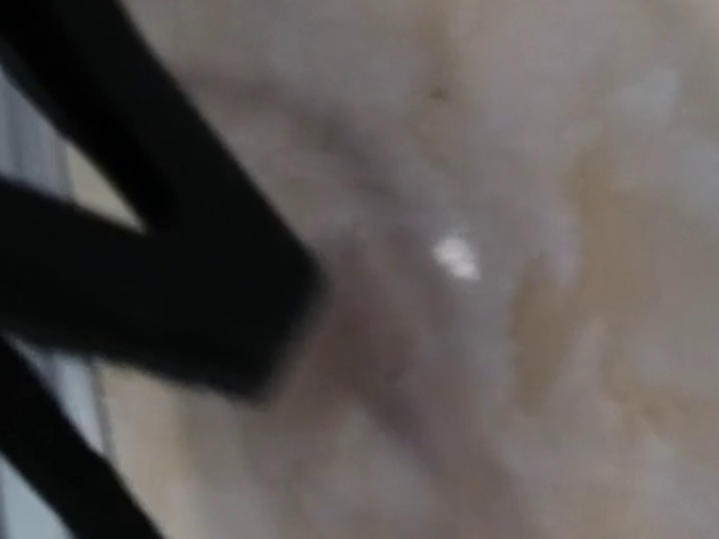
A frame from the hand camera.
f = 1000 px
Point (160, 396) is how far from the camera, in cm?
~22.9 cm.
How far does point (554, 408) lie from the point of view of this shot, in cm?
~17.5 cm.
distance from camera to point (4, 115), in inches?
~11.4 in.
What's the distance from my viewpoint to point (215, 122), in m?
~0.240 m.
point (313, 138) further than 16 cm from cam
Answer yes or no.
Yes.
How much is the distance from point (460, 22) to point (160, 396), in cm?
~10.7 cm.
